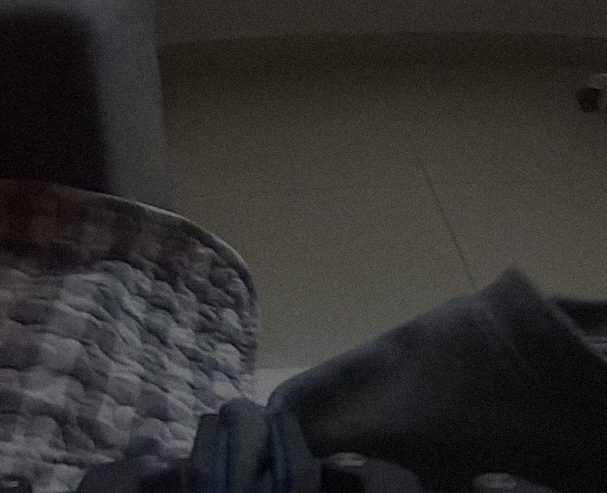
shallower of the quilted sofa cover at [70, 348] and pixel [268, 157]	The quilted sofa cover at [70, 348]
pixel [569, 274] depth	992 millimeters
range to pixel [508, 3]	1771 millimeters
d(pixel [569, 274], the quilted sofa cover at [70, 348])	859 millimeters
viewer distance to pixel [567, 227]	1109 millimeters
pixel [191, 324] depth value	385 millimeters
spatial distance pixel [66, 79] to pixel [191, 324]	152 millimeters
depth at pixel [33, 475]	235 millimeters
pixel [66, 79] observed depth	348 millimeters
